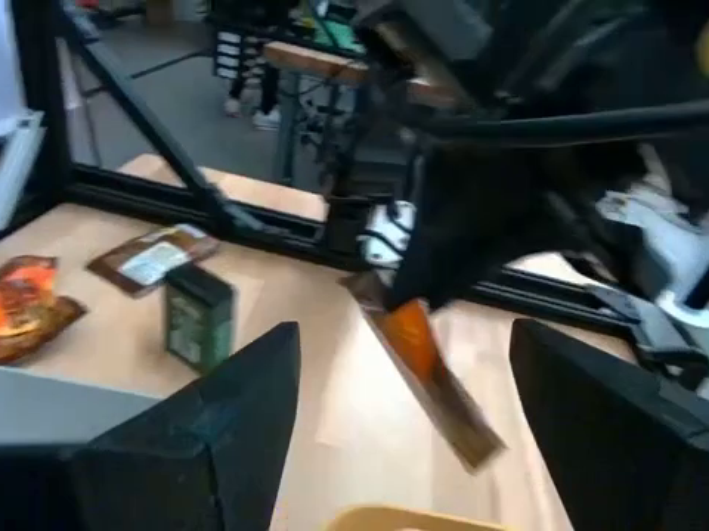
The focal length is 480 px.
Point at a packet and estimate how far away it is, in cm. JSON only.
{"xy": [133, 266], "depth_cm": 49.7}
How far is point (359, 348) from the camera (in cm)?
48.0
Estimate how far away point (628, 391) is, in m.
0.071
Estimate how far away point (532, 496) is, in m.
0.375
